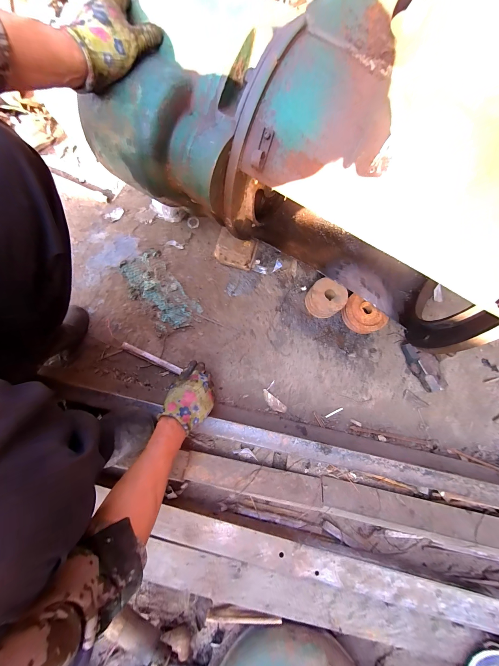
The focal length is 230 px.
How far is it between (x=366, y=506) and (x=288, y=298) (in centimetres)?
53.2

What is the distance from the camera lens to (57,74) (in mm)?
298

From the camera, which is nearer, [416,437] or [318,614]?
[318,614]

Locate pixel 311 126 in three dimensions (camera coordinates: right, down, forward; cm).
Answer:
(9.1, -30.0, 33.5)

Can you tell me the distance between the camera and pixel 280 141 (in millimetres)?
354

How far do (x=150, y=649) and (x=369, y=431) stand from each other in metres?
0.619

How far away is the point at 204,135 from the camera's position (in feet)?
1.227

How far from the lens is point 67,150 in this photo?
0.751 m

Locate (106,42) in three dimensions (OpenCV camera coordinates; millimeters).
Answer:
(-193, -391, 310)

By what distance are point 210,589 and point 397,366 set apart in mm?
675

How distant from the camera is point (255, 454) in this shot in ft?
1.859

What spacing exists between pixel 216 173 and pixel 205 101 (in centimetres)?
10.5

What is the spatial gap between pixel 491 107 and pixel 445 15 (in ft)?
2.771

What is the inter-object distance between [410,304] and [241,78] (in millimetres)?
613

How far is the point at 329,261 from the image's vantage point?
2.105 ft

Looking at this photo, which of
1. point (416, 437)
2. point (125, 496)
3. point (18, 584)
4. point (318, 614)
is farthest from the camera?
point (416, 437)

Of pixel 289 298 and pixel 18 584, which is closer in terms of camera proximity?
pixel 18 584

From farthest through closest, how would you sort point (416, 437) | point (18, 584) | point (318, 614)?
point (416, 437)
point (318, 614)
point (18, 584)

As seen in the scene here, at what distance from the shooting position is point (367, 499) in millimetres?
533

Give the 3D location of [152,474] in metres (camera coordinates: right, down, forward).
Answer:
(-0.161, 0.235, 0.384)

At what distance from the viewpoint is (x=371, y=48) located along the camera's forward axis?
320 millimetres

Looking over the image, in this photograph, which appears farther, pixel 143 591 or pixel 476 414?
pixel 476 414

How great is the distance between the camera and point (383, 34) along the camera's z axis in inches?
12.20
